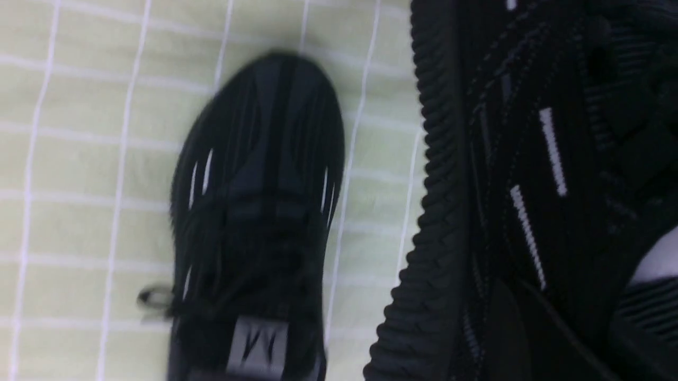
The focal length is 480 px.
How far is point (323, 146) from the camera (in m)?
0.286
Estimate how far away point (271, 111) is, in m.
0.274
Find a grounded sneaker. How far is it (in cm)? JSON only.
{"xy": [259, 211], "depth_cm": 25.6}
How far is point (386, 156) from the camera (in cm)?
34.4
